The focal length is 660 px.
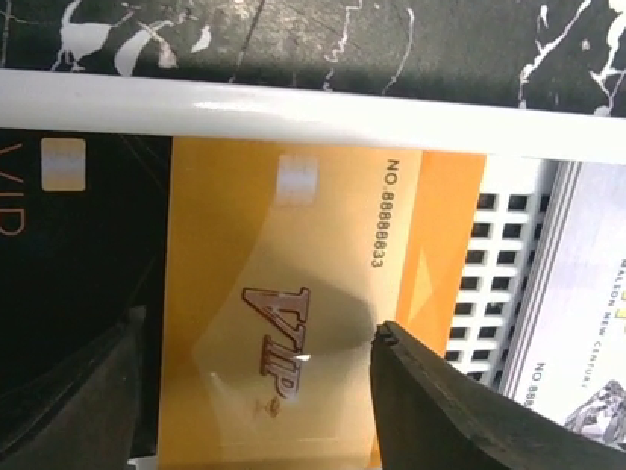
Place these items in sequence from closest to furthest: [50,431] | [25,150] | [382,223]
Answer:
[50,431] → [25,150] → [382,223]

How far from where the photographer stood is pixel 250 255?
14.1 cm

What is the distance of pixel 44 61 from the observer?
13.0 centimetres

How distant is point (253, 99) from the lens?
104 mm

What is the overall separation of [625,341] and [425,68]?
9.5cm

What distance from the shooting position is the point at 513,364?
18.0 centimetres

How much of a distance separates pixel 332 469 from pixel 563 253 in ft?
0.261

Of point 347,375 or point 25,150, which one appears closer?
point 25,150

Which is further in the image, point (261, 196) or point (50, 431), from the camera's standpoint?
point (261, 196)

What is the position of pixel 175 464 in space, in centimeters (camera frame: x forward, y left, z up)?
(15.1, 3.3, -5.4)

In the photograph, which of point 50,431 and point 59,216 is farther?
point 59,216

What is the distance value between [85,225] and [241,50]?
5.0cm

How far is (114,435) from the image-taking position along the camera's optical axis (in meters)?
0.124

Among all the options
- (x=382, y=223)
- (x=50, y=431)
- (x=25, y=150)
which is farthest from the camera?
(x=382, y=223)

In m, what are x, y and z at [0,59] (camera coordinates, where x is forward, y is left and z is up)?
(0.127, 0.063, 0.035)

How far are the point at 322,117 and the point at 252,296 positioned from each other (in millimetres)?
51

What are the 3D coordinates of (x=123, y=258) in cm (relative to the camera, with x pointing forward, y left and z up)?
(13.9, 4.1, -0.5)

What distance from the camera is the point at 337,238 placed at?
14.6cm

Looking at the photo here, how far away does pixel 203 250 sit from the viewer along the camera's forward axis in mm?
138

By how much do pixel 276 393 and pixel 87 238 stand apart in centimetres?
5.6

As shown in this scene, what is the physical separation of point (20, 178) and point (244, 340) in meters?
0.059

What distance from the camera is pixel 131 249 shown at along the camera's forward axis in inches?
5.48

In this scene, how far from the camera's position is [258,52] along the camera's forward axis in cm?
14.3
